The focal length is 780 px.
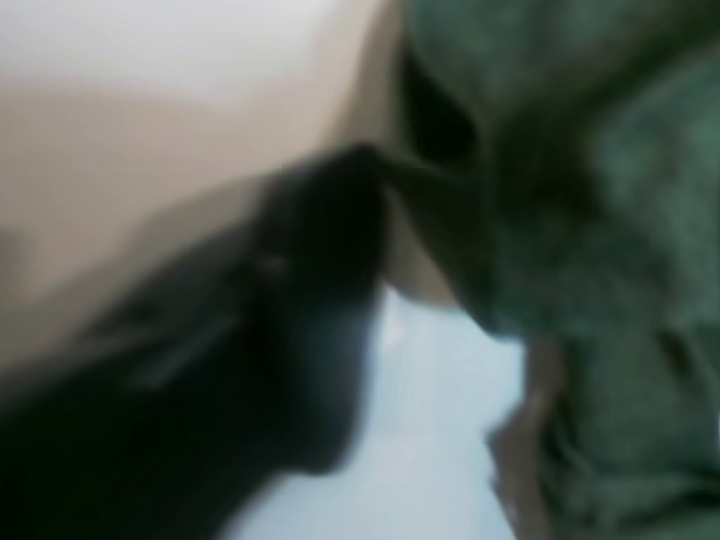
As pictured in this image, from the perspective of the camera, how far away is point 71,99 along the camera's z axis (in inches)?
5.68

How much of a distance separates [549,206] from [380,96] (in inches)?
1.40

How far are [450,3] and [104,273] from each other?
75 mm

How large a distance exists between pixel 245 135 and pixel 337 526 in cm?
8.1

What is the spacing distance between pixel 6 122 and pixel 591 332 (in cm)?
10.4

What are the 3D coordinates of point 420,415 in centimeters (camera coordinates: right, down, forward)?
(1.3, 3.0, 16.5)

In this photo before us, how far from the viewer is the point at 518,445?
164 millimetres

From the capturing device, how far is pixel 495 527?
0.562ft

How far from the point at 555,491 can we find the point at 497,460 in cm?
1.4

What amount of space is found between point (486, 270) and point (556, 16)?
1.82 inches

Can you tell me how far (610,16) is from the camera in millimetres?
130

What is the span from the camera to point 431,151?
13.7 centimetres

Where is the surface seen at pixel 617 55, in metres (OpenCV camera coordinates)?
(0.045, -0.038, 0.130)

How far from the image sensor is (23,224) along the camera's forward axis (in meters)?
0.148

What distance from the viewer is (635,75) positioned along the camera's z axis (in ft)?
0.426

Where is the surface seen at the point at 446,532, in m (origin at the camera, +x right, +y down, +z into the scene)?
(0.019, 0.056, 0.171)

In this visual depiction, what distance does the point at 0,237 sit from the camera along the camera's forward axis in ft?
0.488

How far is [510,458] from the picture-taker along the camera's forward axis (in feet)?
0.543
